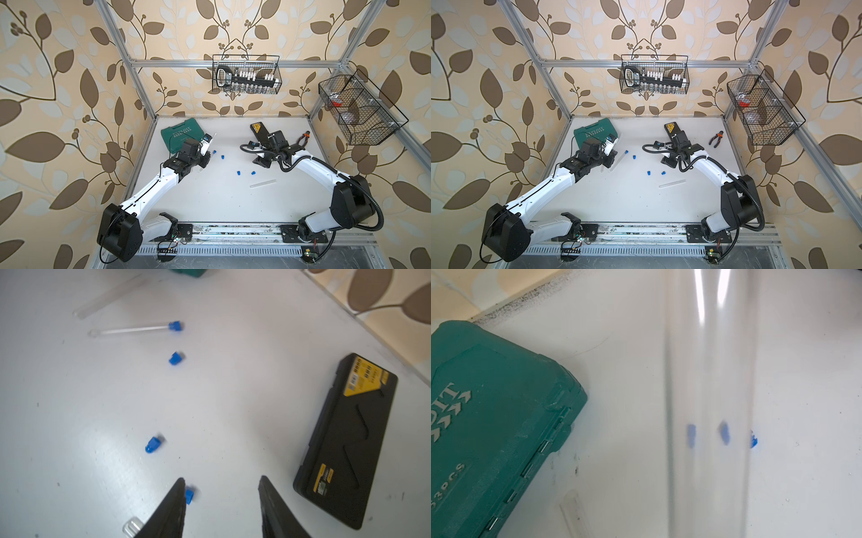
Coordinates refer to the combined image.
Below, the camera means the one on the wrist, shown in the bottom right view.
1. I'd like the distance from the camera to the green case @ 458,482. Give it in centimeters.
That's 27.8 cm.
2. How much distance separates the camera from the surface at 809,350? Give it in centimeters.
Around 28.7 cm.
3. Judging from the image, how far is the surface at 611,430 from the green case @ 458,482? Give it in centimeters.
They're about 13.2 cm apart.
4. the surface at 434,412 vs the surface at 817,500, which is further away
It would be the surface at 434,412.
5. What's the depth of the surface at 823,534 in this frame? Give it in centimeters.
The surface at 823,534 sits about 21.5 cm away.
